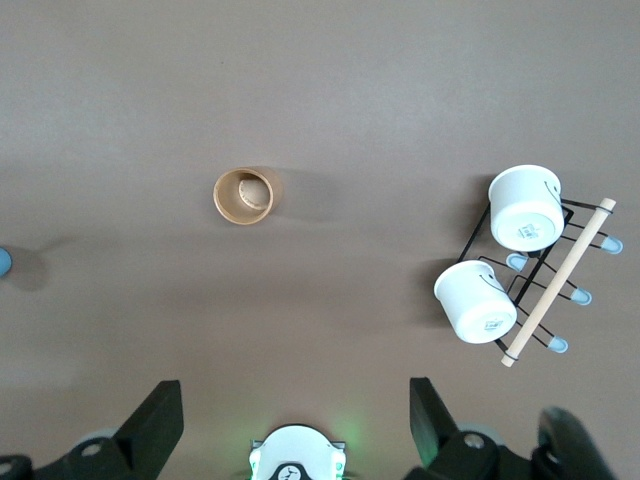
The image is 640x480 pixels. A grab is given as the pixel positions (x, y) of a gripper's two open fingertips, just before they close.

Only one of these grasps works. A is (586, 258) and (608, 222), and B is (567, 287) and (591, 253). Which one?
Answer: A

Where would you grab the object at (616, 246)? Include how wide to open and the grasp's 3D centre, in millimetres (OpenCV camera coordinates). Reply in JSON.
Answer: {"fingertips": [[593, 254], [606, 227]], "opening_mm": 41, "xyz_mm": [392, 0, 541]}

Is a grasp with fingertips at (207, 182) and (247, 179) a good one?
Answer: Yes

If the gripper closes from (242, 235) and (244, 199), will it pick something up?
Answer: Yes

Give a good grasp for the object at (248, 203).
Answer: [[222, 172], [259, 224]]

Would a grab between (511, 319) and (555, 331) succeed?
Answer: No

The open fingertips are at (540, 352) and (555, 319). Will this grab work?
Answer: Yes

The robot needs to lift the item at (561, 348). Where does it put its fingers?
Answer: [[542, 347], [553, 324]]

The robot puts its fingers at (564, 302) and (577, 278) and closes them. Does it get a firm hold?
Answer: Yes

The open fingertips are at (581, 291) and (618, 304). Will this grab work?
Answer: No

